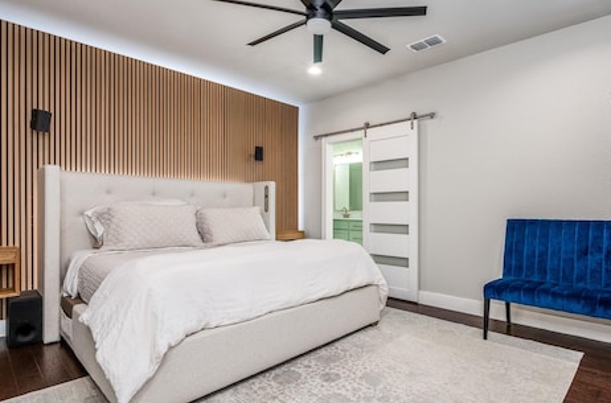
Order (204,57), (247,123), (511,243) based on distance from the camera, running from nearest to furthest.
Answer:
(511,243)
(204,57)
(247,123)

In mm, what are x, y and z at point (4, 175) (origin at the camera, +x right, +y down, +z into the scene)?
(-2521, -220, 3426)

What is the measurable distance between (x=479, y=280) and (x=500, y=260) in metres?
0.31

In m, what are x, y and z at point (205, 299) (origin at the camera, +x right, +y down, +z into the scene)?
(-0.55, 0.56, 2.14)

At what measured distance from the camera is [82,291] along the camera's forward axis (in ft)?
9.46

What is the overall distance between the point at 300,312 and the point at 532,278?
2.05 m

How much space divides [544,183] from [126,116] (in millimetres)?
4257

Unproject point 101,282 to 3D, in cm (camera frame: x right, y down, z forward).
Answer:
(-131, 53, 254)

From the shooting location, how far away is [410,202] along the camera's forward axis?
417 cm

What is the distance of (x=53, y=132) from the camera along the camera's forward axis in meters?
3.65

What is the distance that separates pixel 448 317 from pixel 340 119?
3.03m

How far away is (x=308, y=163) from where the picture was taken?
5618mm

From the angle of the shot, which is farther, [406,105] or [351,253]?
[406,105]

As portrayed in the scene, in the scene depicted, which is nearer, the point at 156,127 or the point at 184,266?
the point at 184,266

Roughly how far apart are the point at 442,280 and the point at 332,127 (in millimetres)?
2662

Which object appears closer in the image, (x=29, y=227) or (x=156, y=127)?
(x=29, y=227)

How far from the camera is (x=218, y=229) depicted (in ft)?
12.1

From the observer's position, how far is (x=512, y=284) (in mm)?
2792

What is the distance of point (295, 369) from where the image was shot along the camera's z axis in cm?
251

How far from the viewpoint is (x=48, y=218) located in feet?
10.7

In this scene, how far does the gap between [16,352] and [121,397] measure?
183cm

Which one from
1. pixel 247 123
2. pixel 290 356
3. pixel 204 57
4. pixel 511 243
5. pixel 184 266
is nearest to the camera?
pixel 184 266

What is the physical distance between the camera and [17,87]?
348cm
